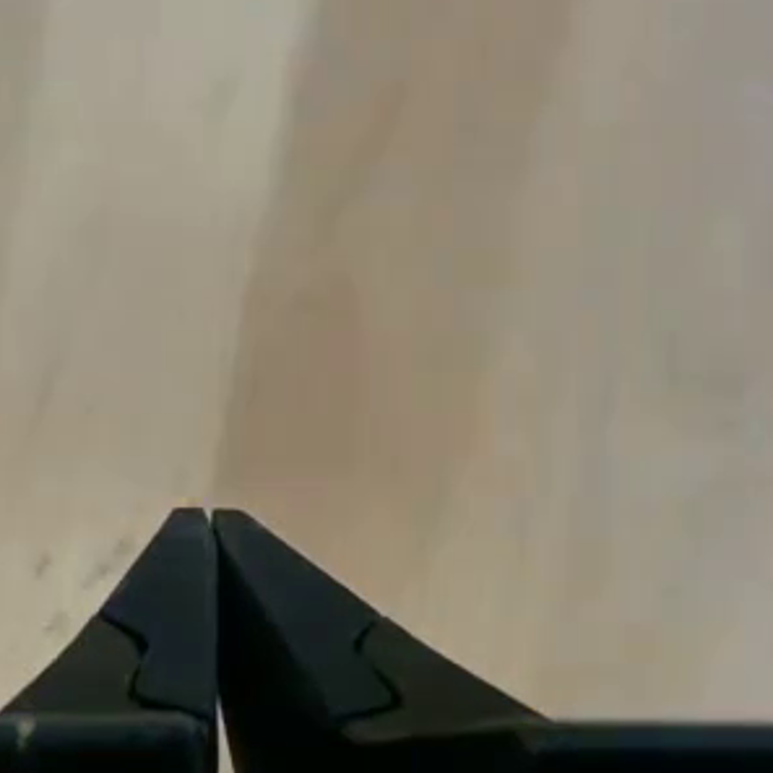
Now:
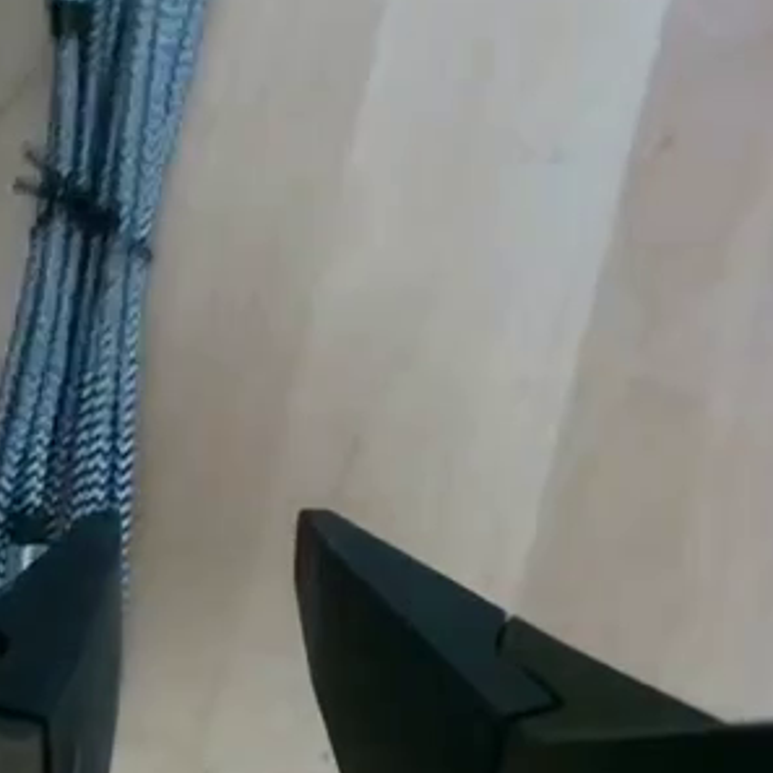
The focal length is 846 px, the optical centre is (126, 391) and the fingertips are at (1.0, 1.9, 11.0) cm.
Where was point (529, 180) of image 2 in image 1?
[198, 115]
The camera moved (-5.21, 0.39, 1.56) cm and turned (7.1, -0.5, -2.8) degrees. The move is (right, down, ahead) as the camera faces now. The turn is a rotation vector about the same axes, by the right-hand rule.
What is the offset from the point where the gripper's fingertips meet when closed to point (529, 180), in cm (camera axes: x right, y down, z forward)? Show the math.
Match in image 1: (198, 115)
Lens distortion: small
Corrected for the turn = (198, 115) rotated by (-7.1, 0.5, 2.8) degrees = (214, 231)
Parallax in x = 214 - 529 = -315 px
Pixels from centre = 214 - 126 = 88 px
Depth = (focal length · move right - pixels from centre · move ahead) / parallax = (846 · (-5.21) - 88 · 1.56) / (-315) = (-4407.66 - 137.28) / (-315) = -4544.94 / (-315) = 14.4 cm
Right of the camera = (x - centre x) · depth / focal length = (529 - 126) · 14.4 / 846 = 6.9 cm
Down from the camera = (y - centre y) · depth / focal length = (180 - 391) · 14.4 / 846 = -3.6 cm
From the fingertips = (right, down, depth) - fingertips = (6.9, -3.6, 14.4) - (1.0, 1.9, 11.0) = (5.9, -5.5, 3.4) cm
Between the fingers? no
